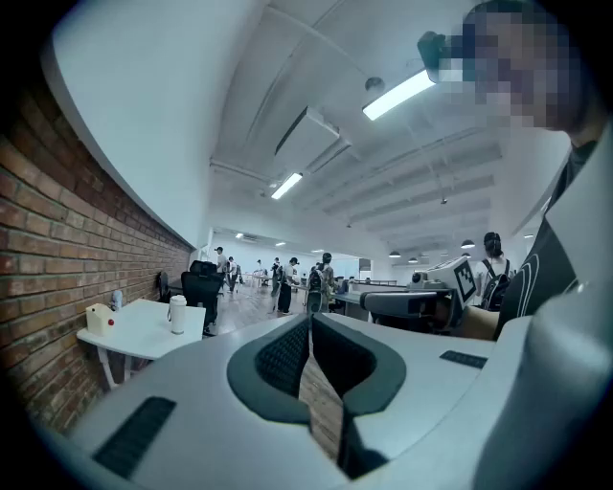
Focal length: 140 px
Could you tell me how far apart the spot at pixel (375, 160) and the spot at pixel (319, 144) really are? Write numbers in words. -> one hundred forty-five centimetres
Could you tell me how far apart the spot at pixel (303, 119) and the spot at pixel (291, 173) really are? Write numbers in words. -> one hundred nine centimetres
Could you tell me how far apart the spot at pixel (244, 322) and the spot at pixel (273, 168) really are? Write numbers in words. -> three hundred twelve centimetres
From this vantage point, how far off is the spot at pixel (244, 322)? Write numbers in words. -> two hundred fifty-eight centimetres
The spot at pixel (273, 168) vs the spot at pixel (319, 144): how much deeper into the scene is the first? Write numbers in words. -> ninety-two centimetres
